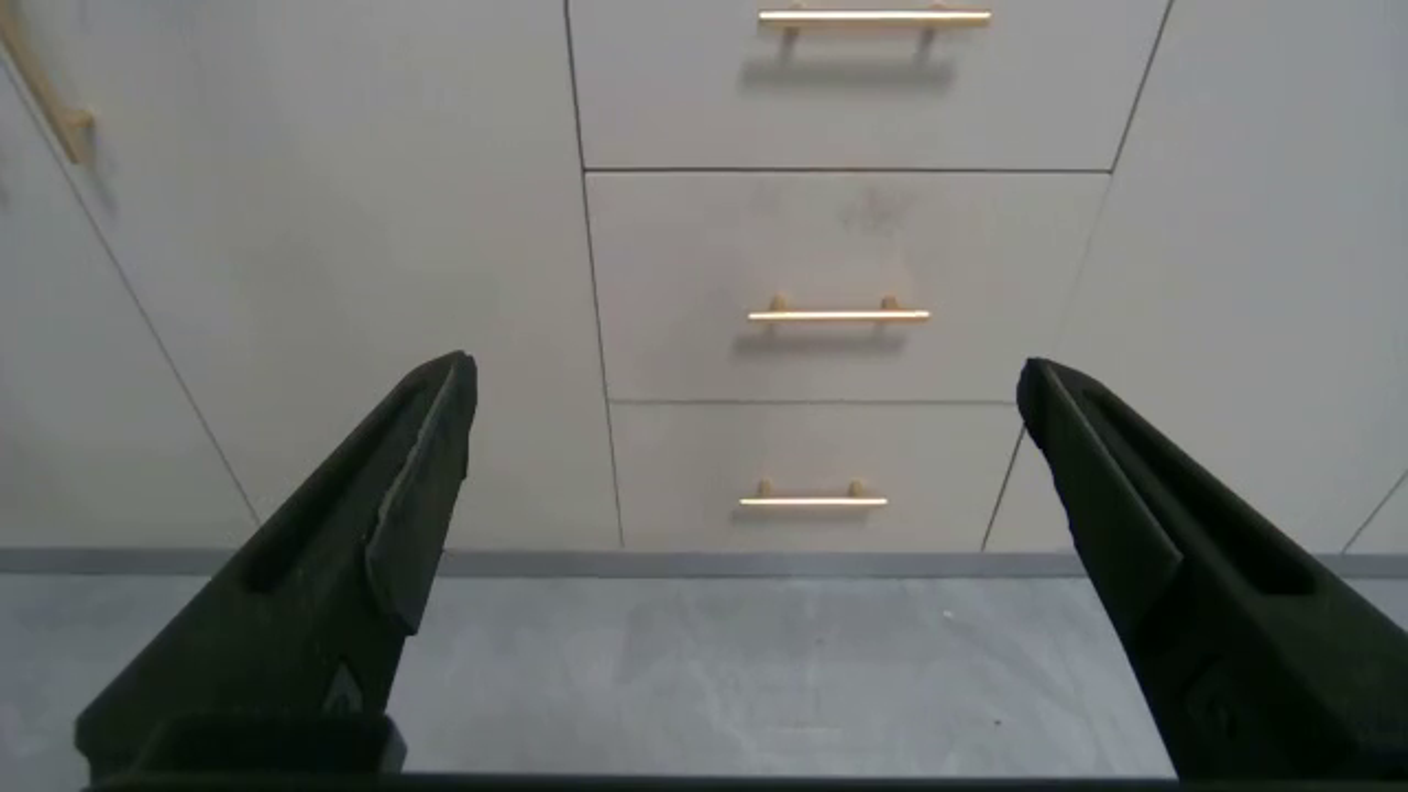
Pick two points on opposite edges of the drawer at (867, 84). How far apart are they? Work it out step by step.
Real span ≈ 40.6 cm
Edges: (577, 84), (1138, 84)
Span in pixels = 1138 − 577 = 561 px
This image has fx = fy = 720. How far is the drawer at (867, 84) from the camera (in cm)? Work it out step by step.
Depth = focal length × real span / span in pixels = 720 × 40.6 / 561 = 52.1 cm
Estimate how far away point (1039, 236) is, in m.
0.596
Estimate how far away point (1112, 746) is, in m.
0.709
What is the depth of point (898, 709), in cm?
74.1
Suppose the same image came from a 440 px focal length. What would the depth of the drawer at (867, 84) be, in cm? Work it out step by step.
Depth = focal length × real span / span in pixels = 440 × 40.6 / 561 = 31.8 cm
